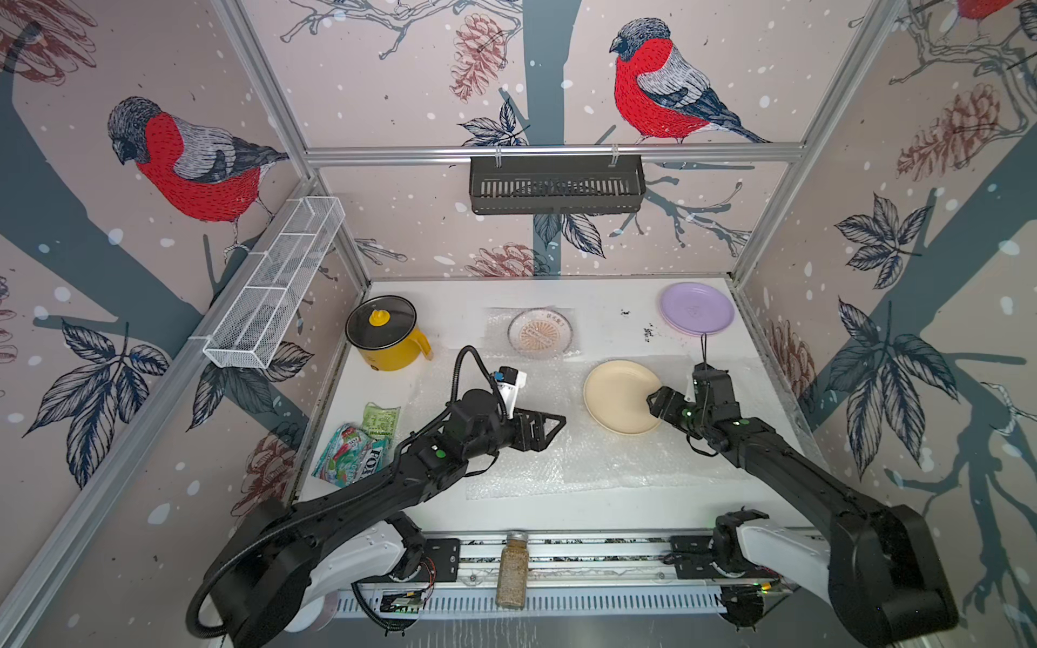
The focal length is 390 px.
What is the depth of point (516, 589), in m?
0.677
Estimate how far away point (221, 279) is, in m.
0.726
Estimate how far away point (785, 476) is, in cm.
52.9
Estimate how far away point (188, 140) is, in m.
0.661
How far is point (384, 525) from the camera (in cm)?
64.0
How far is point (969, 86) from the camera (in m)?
0.576
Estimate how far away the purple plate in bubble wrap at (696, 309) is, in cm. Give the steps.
Real size ≈ 20.8 cm
Edge pixels: (659, 309), (734, 309)
Size in the image = 734 - 659 = 75 px
Depth = focal length * real size / size in the image = 390 * 20.8 / 75 = 108.2 cm
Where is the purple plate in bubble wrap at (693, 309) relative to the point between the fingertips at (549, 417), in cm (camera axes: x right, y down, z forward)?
43.7, -21.7, 35.8
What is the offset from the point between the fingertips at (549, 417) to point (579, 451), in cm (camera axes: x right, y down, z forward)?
7.3, 10.0, 9.2
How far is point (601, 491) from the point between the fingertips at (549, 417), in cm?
21.0
